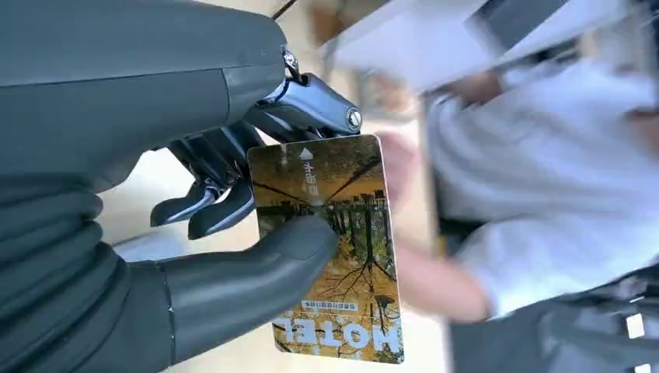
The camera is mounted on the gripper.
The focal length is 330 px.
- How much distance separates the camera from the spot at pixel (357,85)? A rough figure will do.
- 342 millimeters
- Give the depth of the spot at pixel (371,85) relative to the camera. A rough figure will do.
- 335 millimeters
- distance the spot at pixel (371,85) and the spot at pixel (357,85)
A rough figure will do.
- 16 millimeters
